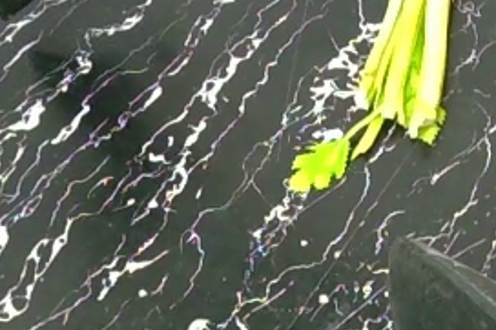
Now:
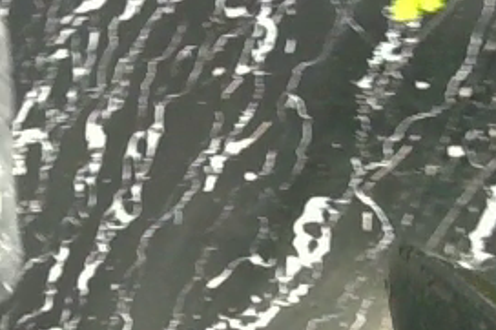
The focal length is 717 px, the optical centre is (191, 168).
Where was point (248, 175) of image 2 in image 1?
[141, 292]
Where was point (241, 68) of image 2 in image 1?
[152, 203]
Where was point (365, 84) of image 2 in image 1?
[258, 235]
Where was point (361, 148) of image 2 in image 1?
[247, 285]
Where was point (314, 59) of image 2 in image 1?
[218, 207]
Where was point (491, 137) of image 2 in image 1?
[354, 292]
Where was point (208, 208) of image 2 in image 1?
[96, 315]
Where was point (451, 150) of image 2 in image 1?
[320, 297]
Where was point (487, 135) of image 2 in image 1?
[351, 290]
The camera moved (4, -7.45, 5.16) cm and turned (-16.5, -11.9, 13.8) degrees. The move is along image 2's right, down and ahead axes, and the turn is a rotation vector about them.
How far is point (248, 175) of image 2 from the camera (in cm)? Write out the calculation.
In image 1: (141, 292)
Lens distortion: small
Without the rotation = (141, 292) rotated by (16.5, 11.9, -13.8) degrees = (296, 76)
Shift in y = 76 − 175 = -99 px
Pixels from centre = 76 − 168 = -92 px
Depth = (focal length × move down − pixels from centre × move ahead) ÷ shift = (717 × (-7.45) − (-92) × 5.16) ÷ (-99) = (-5341.65 − (-474.72)) ÷ (-99) = -4866.93 ÷ (-99) = 49.2 cm
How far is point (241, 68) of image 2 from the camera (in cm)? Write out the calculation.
In image 1: (152, 203)
Lens distortion: small
Without the rotation = (152, 203) rotated by (16.5, 11.9, -13.8) degrees = (287, -16)
Shift in y = -16 − 68 = -84 px
Pixels from centre = -16 − 168 = -184 px
Depth = (focal length × move down − pixels from centre × move ahead) ÷ shift = (717 × (-7.45) − (-184) × 5.16) ÷ (-84) = (-5341.65 − (-949.44)) ÷ (-84) = -4392.21 ÷ (-84) = 52.3 cm
